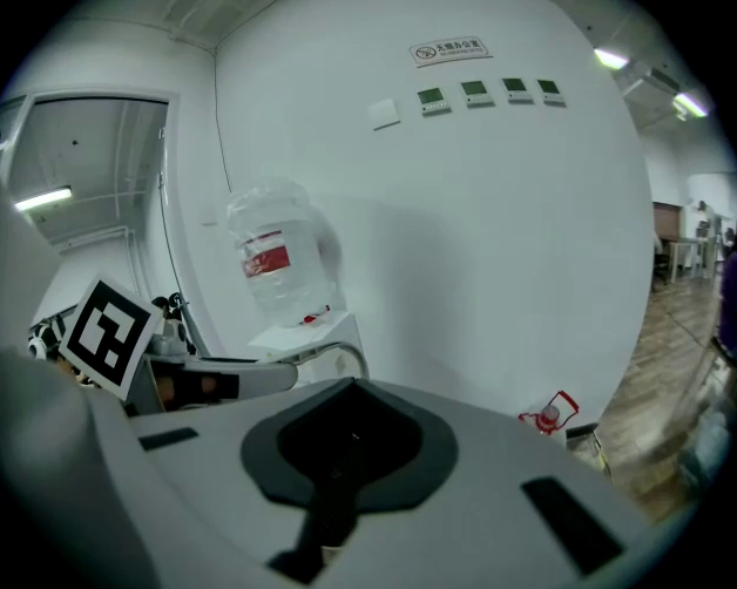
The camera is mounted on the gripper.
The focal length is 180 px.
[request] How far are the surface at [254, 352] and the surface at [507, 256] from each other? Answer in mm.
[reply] approx. 819 mm
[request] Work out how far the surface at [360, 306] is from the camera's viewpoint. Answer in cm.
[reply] approx. 62.7 cm
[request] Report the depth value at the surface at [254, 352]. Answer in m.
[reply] approx. 0.508 m
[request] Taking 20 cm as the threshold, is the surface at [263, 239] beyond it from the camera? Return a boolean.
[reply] true
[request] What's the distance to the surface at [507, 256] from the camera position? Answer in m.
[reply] approx. 0.411 m
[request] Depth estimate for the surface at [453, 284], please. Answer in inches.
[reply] approx. 19.3 in
